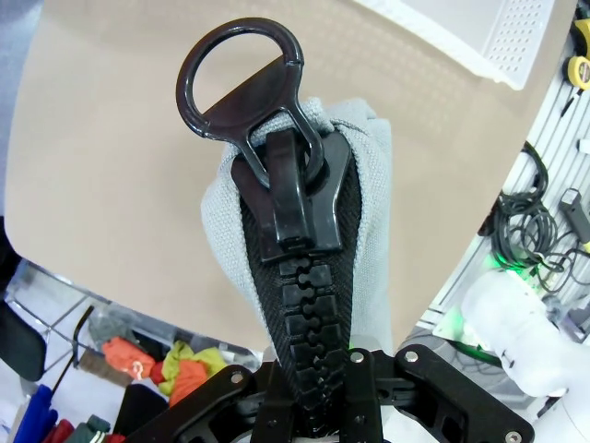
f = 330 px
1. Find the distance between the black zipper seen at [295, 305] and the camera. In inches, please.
3.4 inches
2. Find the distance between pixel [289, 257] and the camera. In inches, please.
3.4 inches
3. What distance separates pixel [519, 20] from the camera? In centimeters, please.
24.7 centimeters
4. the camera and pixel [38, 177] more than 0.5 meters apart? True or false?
false
